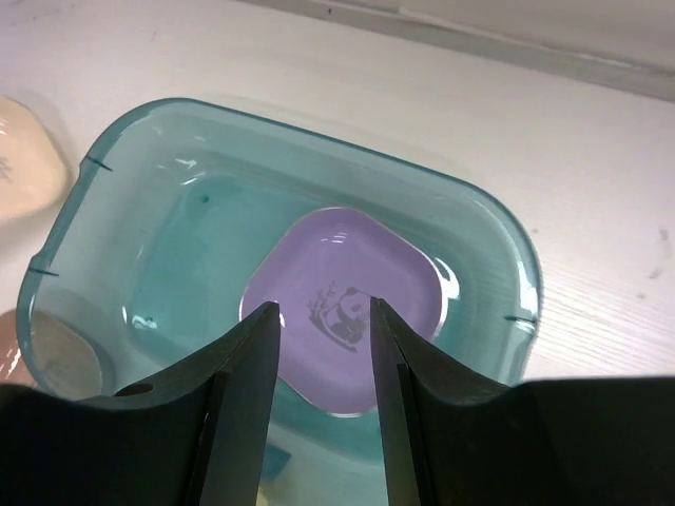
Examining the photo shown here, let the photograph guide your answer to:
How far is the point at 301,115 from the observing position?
0.409 meters

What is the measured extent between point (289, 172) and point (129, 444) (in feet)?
1.070

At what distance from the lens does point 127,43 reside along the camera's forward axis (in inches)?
18.51

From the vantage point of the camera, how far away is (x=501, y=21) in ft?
1.262

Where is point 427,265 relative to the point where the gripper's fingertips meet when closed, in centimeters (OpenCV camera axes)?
(7.4, -1.2, 17.8)

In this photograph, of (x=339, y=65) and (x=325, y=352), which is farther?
(x=339, y=65)

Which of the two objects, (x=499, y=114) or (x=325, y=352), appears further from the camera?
(x=499, y=114)

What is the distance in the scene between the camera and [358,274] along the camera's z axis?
35.5 centimetres

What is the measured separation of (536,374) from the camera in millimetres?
323

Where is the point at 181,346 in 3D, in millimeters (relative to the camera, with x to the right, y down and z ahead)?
(-143, 82, 378)

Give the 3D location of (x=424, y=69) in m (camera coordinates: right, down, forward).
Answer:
(0.082, -0.180, 0.398)

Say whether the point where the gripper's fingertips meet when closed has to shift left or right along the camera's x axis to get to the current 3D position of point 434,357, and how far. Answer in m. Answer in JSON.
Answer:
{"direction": "right", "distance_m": 0.026}

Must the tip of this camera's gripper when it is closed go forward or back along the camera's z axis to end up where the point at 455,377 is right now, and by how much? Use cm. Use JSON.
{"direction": "back", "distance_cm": 7.1}

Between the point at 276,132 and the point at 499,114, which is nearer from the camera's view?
the point at 276,132

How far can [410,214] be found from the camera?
33.3 cm

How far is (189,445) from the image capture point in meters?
0.060

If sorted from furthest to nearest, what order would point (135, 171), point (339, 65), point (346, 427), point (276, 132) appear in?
1. point (339, 65)
2. point (135, 171)
3. point (346, 427)
4. point (276, 132)

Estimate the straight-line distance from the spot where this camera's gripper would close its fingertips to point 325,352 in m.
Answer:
0.202

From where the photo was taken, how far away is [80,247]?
35.1 cm

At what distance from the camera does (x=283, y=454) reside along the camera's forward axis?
0.334m

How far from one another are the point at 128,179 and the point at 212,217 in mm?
80

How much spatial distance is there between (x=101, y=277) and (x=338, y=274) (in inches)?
8.66

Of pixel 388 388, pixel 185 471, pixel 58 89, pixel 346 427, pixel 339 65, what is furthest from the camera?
pixel 58 89

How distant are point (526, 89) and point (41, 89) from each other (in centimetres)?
52.7

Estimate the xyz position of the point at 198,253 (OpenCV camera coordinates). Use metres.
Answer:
(-0.134, -0.002, 0.395)

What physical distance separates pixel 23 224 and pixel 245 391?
47.4 centimetres

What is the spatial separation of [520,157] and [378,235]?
5.74 inches
